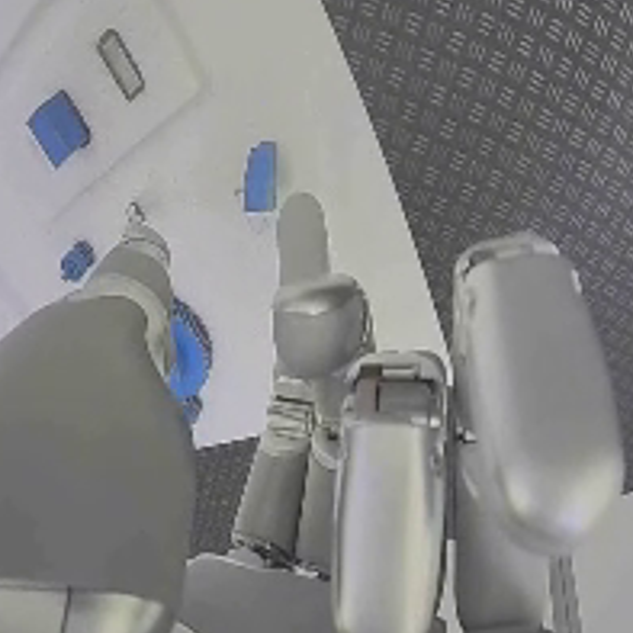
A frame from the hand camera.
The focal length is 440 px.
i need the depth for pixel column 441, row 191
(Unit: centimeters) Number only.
17.7

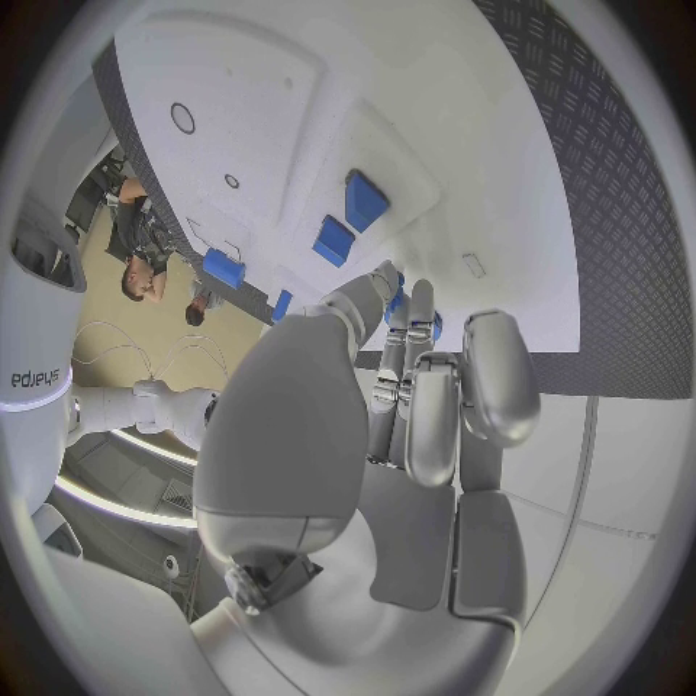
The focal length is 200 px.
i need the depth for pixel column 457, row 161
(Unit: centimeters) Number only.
6.1

